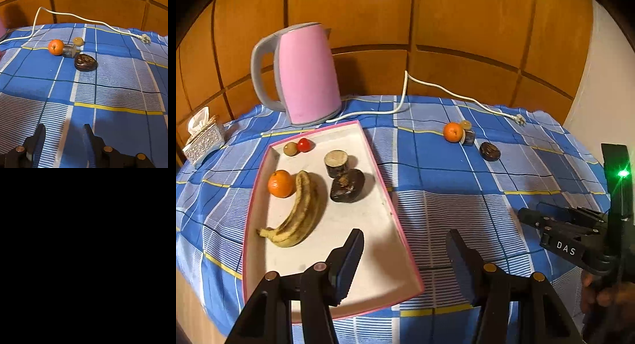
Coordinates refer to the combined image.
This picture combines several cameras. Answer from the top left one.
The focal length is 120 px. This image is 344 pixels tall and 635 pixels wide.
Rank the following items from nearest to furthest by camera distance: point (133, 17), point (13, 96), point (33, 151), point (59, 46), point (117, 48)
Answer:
point (33, 151)
point (13, 96)
point (59, 46)
point (117, 48)
point (133, 17)

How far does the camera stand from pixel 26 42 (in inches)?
12.21

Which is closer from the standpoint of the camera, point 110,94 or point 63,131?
point 63,131

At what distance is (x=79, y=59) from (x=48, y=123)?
0.135 metres

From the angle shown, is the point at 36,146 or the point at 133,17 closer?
the point at 36,146

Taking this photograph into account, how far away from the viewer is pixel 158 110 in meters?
0.178

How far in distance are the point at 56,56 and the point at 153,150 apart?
0.899ft

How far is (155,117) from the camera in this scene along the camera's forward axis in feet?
0.550

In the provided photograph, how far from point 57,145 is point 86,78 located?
133 mm

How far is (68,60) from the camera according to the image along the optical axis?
0.258m

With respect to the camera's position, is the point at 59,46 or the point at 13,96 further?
the point at 59,46

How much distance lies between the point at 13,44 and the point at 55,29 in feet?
0.523

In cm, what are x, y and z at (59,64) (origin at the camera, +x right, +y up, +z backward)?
(-5.2, 4.2, -24.5)

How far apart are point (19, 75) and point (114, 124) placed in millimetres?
206

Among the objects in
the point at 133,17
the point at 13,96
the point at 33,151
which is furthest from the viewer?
the point at 133,17

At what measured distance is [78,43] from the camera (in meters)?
0.294

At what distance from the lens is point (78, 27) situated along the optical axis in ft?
1.269

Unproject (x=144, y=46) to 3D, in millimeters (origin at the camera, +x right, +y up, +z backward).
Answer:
(204, 126, -336)

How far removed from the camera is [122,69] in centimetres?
24.6

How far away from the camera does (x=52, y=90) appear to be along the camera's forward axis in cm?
19.6

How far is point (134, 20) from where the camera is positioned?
409 millimetres

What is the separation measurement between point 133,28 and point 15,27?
1.775 feet

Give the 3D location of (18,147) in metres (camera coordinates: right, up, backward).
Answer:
(-0.046, -0.046, -0.065)
